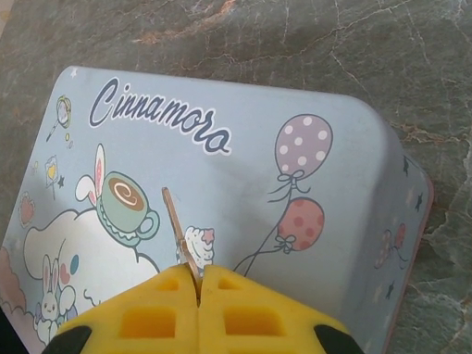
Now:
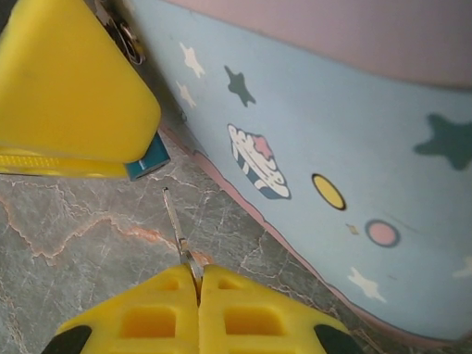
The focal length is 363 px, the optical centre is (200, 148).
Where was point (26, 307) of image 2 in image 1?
out of view
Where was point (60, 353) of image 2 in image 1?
on the gripper
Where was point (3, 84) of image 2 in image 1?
out of view
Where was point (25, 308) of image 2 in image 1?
out of view
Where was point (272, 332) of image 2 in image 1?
on the gripper
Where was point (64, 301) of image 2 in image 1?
out of view
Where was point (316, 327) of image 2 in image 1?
on the gripper
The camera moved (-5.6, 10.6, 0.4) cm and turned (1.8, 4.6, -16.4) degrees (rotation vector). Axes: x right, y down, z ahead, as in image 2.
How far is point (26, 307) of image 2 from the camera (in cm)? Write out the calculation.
Same point in image 1: out of view, so can't triangulate
Depth by eye ≈ 19.9 cm
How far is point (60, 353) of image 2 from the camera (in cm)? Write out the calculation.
Same point in image 1: it moves with the camera, so can't triangulate
Depth by eye ≈ 5.7 cm
